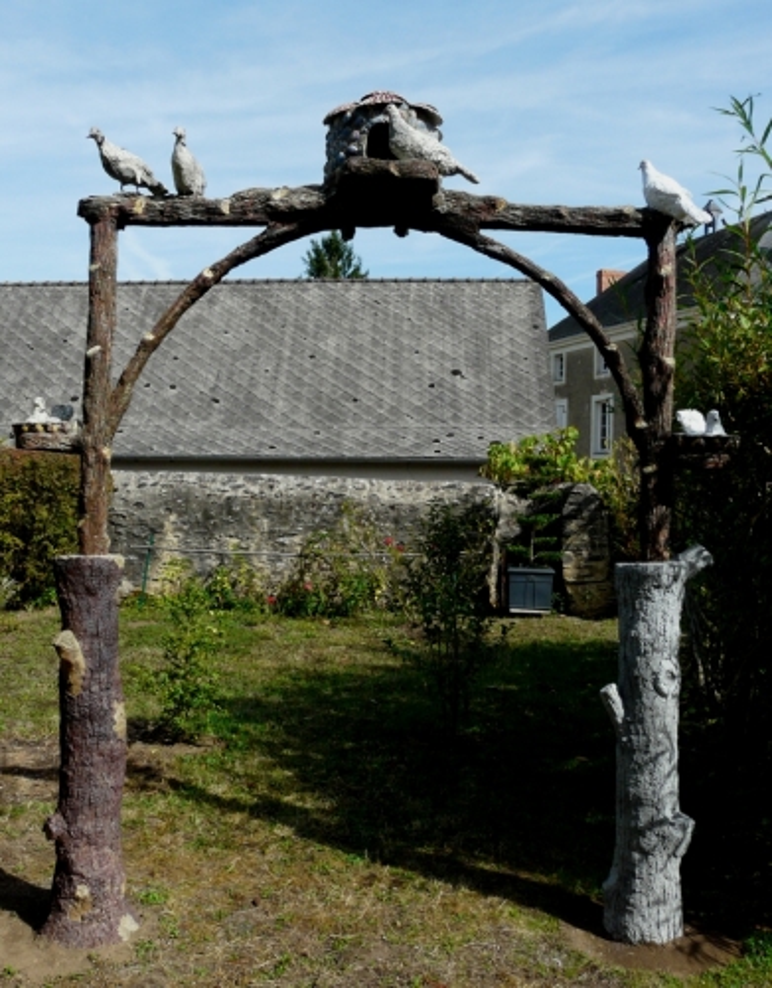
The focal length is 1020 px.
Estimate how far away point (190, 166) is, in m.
4.602
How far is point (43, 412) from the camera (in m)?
4.809
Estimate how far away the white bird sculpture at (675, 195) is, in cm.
430.5
